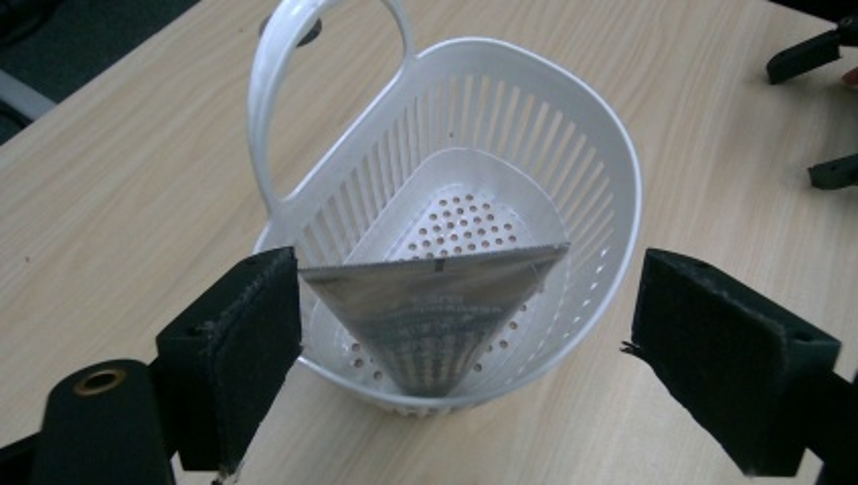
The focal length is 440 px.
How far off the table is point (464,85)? It's 3.1 inches up.
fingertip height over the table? The tips are 5.2 inches up.
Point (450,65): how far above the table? It's 3.6 inches up.
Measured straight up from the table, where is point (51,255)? Its height is 0.0 inches.
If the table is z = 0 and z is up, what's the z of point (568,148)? It's 2.8 inches up.
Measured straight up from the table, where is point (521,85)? Its height is 3.4 inches.
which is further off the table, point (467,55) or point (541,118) It's point (467,55).
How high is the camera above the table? The camera is at 9.3 inches.
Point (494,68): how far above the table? It's 3.6 inches up.
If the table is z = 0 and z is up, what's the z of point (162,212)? Its height is 0.0 inches.
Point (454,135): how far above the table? Its height is 1.7 inches.
